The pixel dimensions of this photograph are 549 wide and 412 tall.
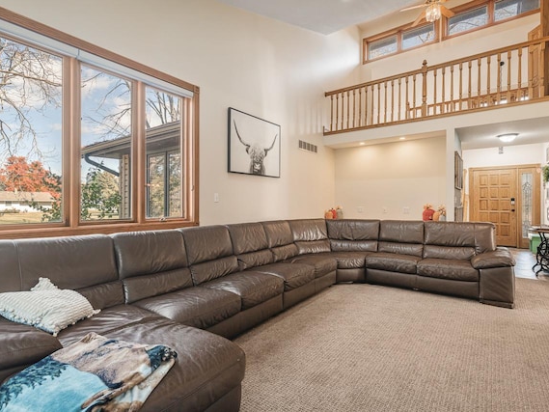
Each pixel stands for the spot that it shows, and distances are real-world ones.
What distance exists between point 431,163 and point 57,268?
19.2 ft

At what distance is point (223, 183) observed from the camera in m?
4.12

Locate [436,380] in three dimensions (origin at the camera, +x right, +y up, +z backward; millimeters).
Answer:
(1002, -1080, -1923)

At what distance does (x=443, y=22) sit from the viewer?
7.17 meters

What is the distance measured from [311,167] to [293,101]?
125 centimetres

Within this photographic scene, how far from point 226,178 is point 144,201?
118 cm

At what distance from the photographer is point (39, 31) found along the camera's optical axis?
2.42 metres

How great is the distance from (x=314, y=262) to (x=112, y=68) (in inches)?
115

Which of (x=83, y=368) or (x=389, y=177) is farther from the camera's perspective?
(x=389, y=177)

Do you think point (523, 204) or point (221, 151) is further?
point (523, 204)

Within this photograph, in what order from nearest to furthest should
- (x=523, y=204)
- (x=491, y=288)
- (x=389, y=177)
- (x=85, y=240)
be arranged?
(x=85, y=240)
(x=491, y=288)
(x=389, y=177)
(x=523, y=204)

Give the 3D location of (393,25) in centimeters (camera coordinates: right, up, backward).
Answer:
(290, 441, -761)

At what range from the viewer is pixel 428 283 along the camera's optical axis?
3792 mm

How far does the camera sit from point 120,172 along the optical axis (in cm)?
314

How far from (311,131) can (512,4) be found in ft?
16.7

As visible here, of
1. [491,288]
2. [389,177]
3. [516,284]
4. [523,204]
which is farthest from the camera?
[523,204]

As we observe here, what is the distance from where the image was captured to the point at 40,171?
2.55 m

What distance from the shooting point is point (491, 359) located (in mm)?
2186

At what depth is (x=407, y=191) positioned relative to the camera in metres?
6.03

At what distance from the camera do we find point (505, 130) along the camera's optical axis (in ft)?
16.9

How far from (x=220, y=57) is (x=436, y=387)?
4.09m

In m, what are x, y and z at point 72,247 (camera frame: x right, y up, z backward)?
(-1.42, -0.29, -2.20)
